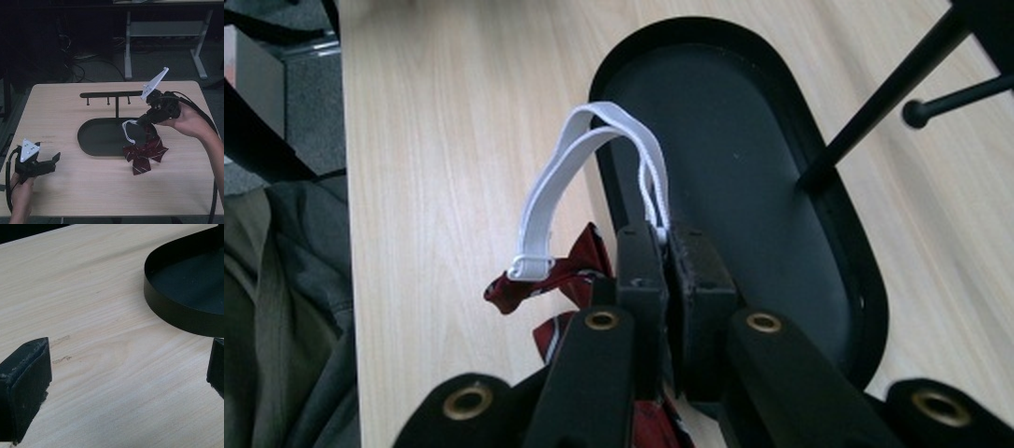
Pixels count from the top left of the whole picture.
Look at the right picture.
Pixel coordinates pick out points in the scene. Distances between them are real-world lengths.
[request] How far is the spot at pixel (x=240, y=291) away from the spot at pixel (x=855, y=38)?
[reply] Around 585 mm
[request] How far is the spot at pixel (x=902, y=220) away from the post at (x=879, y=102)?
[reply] Around 137 mm
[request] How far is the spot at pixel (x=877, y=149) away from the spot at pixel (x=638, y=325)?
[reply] Around 313 mm
